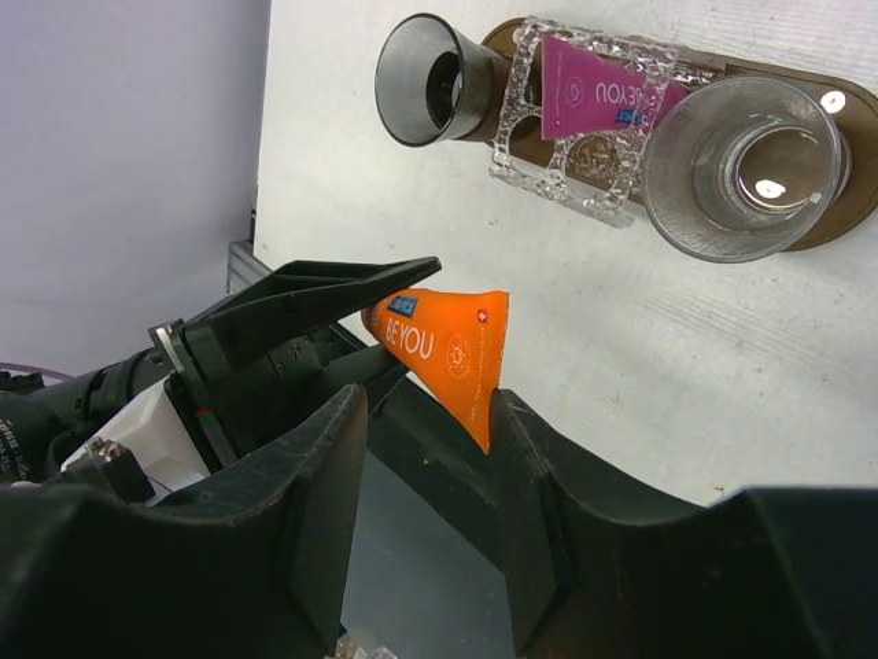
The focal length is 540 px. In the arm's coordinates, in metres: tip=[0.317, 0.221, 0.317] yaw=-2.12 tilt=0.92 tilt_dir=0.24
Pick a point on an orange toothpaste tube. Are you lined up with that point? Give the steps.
Orange toothpaste tube: at (446, 335)
Spot straight below the gripper: (466, 378)
Offset right in the picture ≈ -0.019 m
Offset up in the picture ≈ 0.007 m
Picture right, in the arm's axes = (cos(yaw), sin(yaw)) = (cos(-2.12), sin(-2.12)) = (-0.522, -0.853)
Picture up, in the arm's axes = (-sin(yaw), cos(yaw)) = (0.853, -0.522)
Move = offset right × picture right + offset up × picture up = -0.019 × (-0.522, -0.853) + 0.007 × (0.853, -0.522) = (0.016, 0.013) m
Goal = tip + move = (0.317, 0.221) + (0.016, 0.013) = (0.333, 0.234) m
Length of the move = √(0.016² + 0.013²) = 0.021 m
Lined up (within 0.02 m)? 0.021 ≥ 0.02, so no
